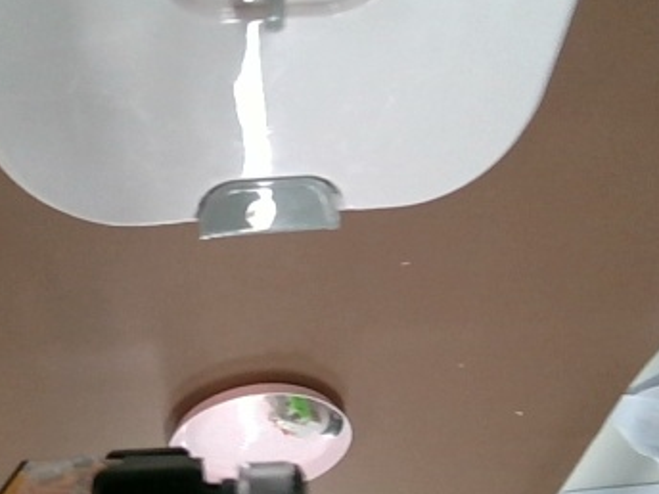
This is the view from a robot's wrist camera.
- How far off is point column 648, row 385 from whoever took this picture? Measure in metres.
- Its depth is about 0.828 m.
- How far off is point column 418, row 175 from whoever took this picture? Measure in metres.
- Its depth is about 0.344 m.
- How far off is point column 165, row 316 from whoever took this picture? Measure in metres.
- Its depth is about 0.595 m.
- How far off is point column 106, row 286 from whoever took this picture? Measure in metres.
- Its depth is about 0.557 m.
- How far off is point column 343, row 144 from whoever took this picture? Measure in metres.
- Its depth is about 0.324 m.
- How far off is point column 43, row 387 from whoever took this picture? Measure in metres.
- Its depth is about 0.626 m.
